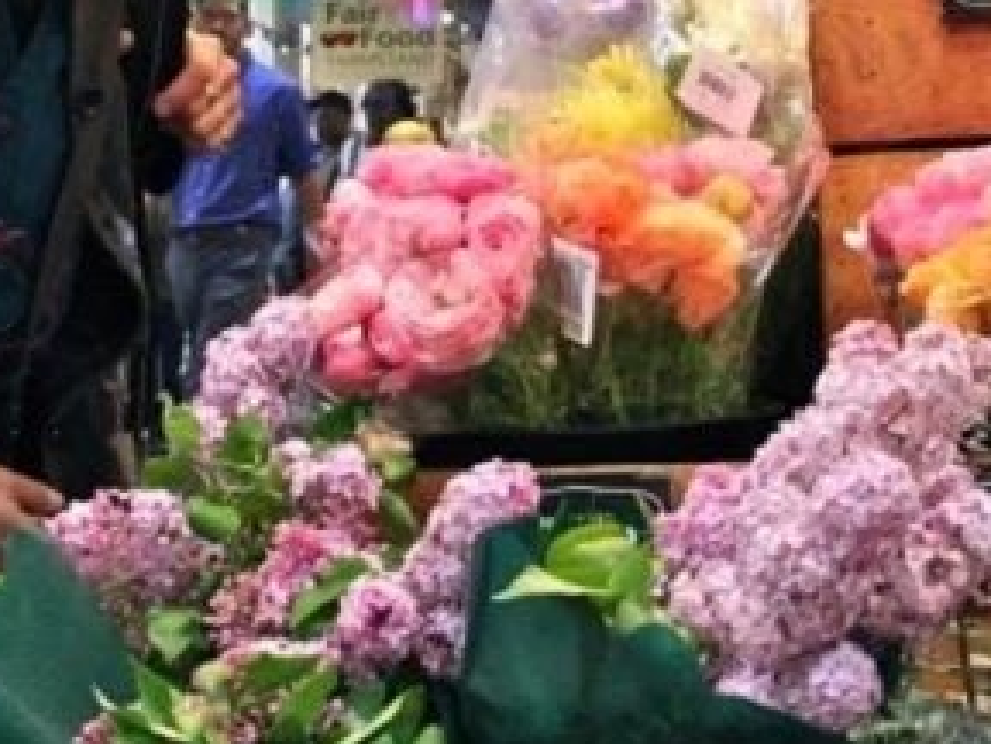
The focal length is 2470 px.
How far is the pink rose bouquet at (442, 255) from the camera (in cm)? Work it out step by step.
Edges: (423, 144), (423, 387)
Real size ≈ 13.4 cm
Size in the image = 387 − 144 = 243 px
Depth = focal length × real size / size in the image = 2470 × 13.4 / 243 = 136.2 cm
